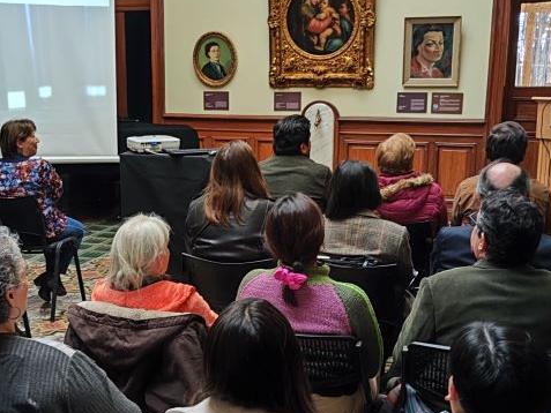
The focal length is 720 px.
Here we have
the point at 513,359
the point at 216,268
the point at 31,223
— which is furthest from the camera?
the point at 31,223

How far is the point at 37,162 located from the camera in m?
4.32

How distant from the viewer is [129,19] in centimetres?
788

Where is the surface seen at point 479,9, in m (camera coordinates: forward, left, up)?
(6.91, -1.85, 1.81)

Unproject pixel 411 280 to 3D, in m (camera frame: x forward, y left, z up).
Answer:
(3.15, -0.57, -0.32)

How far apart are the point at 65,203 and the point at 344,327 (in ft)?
19.4

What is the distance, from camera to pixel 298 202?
2318 millimetres

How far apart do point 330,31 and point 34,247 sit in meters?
4.05

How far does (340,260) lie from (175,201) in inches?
84.5

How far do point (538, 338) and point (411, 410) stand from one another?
44 cm

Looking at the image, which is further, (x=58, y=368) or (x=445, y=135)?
(x=445, y=135)

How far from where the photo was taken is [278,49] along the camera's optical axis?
7.35 m

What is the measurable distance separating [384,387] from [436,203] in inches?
60.3

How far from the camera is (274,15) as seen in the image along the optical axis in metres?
7.26

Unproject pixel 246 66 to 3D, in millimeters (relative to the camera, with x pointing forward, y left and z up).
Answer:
(7492, 308, 1453)

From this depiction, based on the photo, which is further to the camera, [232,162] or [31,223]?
[31,223]

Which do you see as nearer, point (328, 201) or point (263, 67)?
point (328, 201)

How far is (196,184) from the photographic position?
15.4ft

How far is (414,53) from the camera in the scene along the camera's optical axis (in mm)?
7088

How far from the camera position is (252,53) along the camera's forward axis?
746 cm

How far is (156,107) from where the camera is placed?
7.80 m

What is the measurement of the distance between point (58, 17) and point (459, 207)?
4.44 m

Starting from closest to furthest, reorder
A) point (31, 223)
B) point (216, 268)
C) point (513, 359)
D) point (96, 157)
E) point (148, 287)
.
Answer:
1. point (513, 359)
2. point (148, 287)
3. point (216, 268)
4. point (31, 223)
5. point (96, 157)
